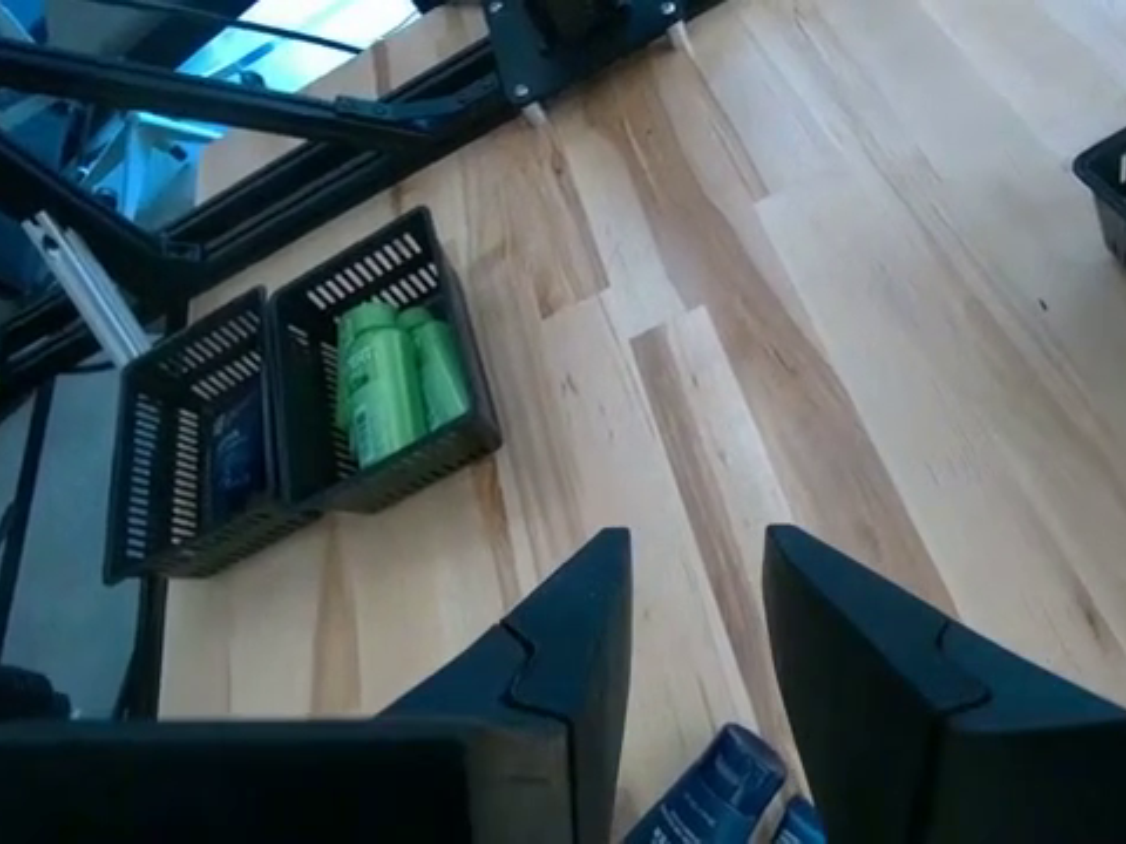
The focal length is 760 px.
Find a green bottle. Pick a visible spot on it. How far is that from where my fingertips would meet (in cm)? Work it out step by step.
Where the fingertips would meet: at (710, 552), depth ≈ 10.9 cm
Green bottle: at (383, 397), depth ≈ 38.8 cm
Ahead = object depth - fingertip depth = 38.8 - 10.9 = 27.9 cm
Right of the fingertips ≈ -14.0 cm
Down from the fingertips ≈ -3.2 cm
Distance = √(ahead² + right² + down²) = √(27.9² + (-14.0)² + (-3.2)²) = 31.4 cm
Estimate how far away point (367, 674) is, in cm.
37.4
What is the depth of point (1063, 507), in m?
0.291
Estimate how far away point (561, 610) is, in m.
0.076
